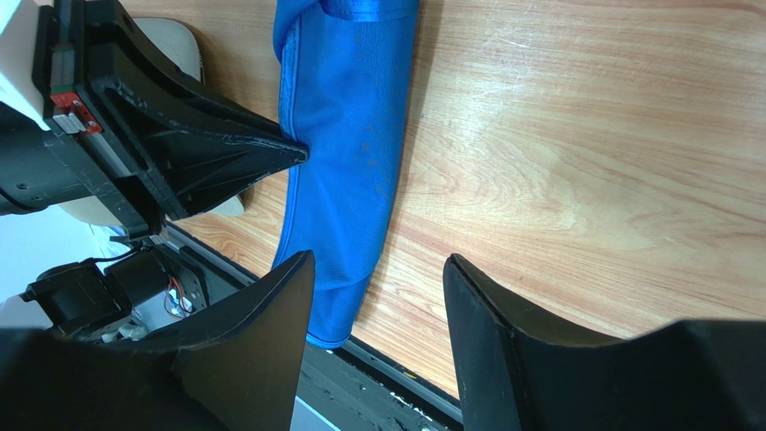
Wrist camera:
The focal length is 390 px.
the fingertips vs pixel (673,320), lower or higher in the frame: higher
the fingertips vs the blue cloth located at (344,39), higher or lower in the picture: lower
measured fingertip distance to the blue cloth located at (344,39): 10 centimeters
